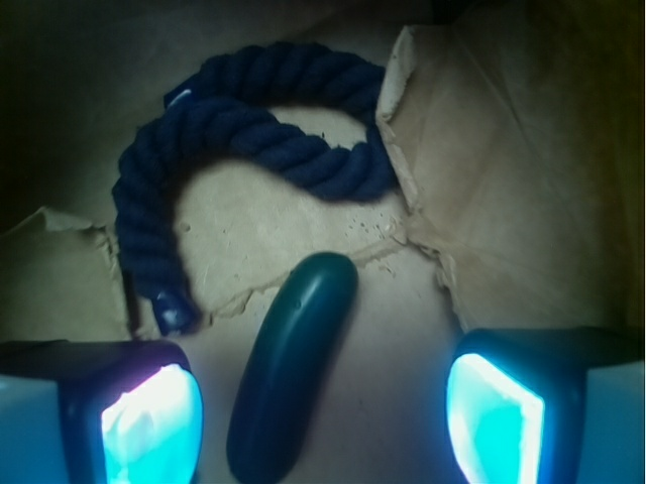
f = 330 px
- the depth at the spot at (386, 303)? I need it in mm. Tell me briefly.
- 112 mm or so.
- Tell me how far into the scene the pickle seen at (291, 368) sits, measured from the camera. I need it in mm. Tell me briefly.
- Approximately 94 mm.
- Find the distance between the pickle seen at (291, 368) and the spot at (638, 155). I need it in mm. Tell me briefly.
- 109 mm or so.
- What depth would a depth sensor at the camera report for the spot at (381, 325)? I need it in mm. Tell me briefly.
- Roughly 111 mm from the viewpoint.
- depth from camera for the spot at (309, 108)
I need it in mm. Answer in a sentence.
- It's roughly 121 mm from the lens.
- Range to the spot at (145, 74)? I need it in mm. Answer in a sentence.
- The depth is 111 mm.
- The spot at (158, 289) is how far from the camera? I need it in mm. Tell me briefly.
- 106 mm.
